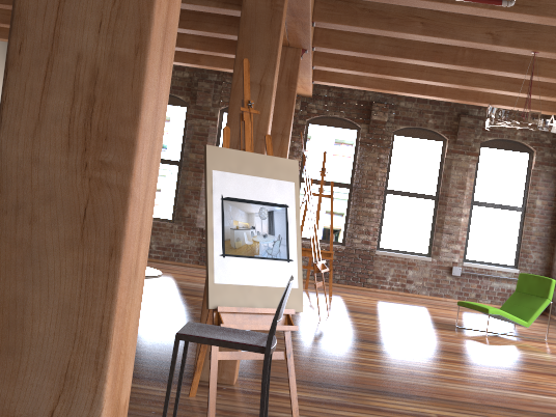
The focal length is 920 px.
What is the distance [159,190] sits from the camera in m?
15.8

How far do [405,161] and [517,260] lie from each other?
8.39ft

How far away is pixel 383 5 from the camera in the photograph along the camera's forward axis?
9166 mm

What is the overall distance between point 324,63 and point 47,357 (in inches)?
414

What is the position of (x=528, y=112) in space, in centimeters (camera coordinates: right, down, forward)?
(242, -93, 881)

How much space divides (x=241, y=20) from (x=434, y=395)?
309 centimetres

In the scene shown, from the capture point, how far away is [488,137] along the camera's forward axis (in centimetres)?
1535

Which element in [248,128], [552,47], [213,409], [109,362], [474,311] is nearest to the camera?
[109,362]

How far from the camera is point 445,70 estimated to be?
475 inches

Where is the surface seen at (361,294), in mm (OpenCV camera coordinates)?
(1334, 1365, 14595)

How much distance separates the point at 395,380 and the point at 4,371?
5.70 m

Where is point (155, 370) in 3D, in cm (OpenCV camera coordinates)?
(-86, 114, 646)

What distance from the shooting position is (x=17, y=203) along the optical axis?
1.89 meters

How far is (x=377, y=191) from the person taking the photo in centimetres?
1546

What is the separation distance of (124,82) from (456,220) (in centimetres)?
1394

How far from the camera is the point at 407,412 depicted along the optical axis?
6.14 m

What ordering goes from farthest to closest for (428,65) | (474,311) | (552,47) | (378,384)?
(474,311) > (428,65) > (552,47) > (378,384)

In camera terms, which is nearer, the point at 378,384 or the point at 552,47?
the point at 378,384

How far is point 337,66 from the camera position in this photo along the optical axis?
1211cm

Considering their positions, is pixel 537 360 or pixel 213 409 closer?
pixel 213 409

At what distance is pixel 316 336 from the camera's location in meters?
9.18

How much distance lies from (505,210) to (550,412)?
9075mm

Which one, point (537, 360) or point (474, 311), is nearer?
point (537, 360)
